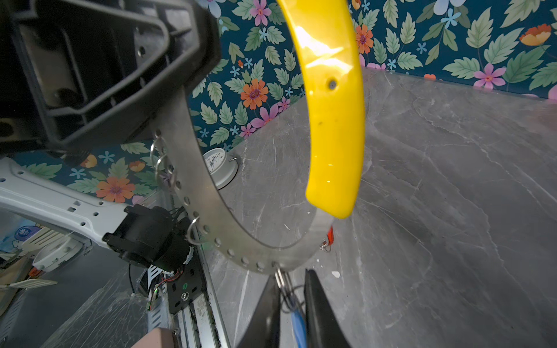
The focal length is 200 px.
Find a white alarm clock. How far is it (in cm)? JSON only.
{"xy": [221, 164], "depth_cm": 52.9}
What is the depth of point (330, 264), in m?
0.33
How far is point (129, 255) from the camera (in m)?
0.31
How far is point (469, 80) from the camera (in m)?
0.49
